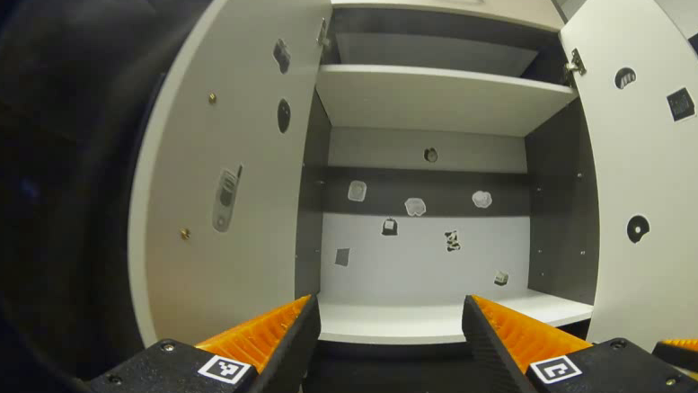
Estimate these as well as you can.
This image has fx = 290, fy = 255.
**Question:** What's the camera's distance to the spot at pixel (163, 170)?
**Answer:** The depth is 134 millimeters.

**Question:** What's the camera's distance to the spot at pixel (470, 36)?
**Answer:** The depth is 498 millimeters.

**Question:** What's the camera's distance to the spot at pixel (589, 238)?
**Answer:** The depth is 356 millimeters.

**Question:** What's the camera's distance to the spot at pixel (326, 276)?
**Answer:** The depth is 640 millimeters.

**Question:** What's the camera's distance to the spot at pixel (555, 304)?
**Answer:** The depth is 391 millimeters.

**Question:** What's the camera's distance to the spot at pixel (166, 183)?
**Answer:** The depth is 138 millimeters.

